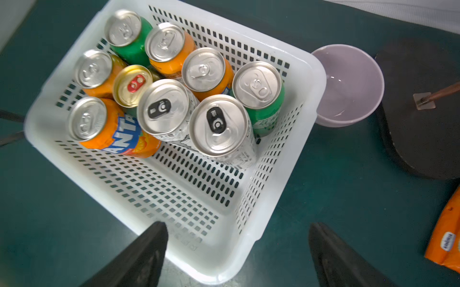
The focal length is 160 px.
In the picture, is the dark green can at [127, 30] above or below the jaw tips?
above
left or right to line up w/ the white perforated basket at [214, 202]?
left
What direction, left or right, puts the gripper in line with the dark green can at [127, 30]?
left
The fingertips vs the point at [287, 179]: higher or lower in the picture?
lower
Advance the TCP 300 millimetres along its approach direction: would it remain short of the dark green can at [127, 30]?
no
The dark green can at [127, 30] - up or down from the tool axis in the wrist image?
up
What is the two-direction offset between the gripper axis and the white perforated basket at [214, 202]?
left 34 millimetres, down 120 millimetres
